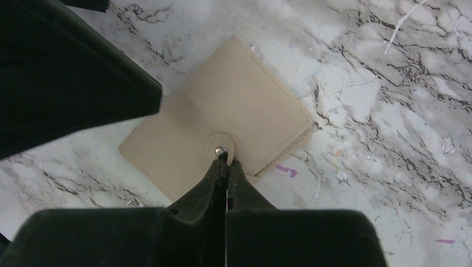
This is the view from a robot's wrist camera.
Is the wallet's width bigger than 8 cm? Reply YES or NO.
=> YES
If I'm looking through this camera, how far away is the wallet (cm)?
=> I'd say 15.6 cm.
